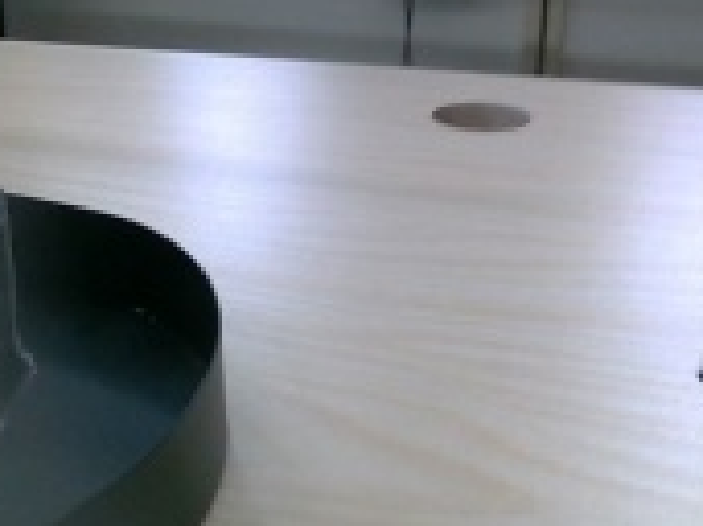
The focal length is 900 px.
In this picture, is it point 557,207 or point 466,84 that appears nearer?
point 557,207

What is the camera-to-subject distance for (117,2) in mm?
1686

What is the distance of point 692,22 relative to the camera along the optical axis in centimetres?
134.8

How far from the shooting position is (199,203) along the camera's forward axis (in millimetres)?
350

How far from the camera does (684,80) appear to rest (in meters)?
1.39

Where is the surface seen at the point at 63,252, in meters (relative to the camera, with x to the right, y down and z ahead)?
(-0.088, -0.003, 0.267)

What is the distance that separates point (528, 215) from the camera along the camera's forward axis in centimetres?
34.2

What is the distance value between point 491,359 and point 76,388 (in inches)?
4.43

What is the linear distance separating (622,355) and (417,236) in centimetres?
9.3

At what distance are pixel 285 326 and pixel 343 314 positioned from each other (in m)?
0.02

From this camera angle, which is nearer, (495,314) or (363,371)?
(363,371)

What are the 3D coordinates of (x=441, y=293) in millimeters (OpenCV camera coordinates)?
(28, 9, 287)

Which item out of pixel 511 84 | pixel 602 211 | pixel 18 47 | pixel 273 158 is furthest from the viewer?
pixel 18 47

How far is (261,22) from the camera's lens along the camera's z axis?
1598 mm

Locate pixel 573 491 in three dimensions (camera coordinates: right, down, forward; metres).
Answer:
(0.049, 0.050, 0.207)

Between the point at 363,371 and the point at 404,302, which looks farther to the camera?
the point at 404,302

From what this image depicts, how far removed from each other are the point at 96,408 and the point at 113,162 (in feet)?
0.63

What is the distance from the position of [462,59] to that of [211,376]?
1385 millimetres

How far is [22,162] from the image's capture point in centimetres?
39.3

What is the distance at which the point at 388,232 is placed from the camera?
1.076ft

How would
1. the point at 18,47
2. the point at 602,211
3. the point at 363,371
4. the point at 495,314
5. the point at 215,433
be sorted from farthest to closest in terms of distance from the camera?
the point at 18,47 → the point at 602,211 → the point at 495,314 → the point at 363,371 → the point at 215,433

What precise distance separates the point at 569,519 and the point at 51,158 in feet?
0.94

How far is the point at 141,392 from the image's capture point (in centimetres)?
23.0
